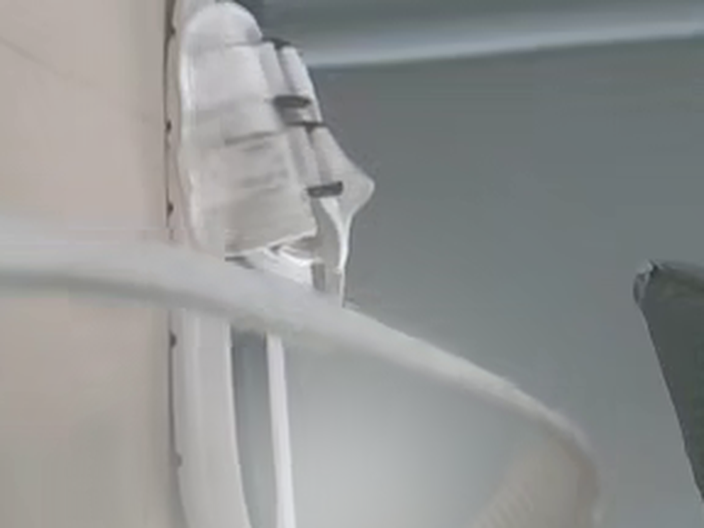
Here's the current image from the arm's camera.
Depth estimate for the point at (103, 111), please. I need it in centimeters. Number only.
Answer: 29.9
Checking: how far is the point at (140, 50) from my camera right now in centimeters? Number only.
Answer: 35.5
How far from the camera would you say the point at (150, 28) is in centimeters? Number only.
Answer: 37.2
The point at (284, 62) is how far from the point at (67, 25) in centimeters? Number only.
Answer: 14.7
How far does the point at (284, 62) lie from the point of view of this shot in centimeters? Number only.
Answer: 40.2
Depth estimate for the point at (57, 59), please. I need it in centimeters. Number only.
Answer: 25.4
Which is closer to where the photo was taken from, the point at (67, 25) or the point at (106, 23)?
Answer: point at (67, 25)
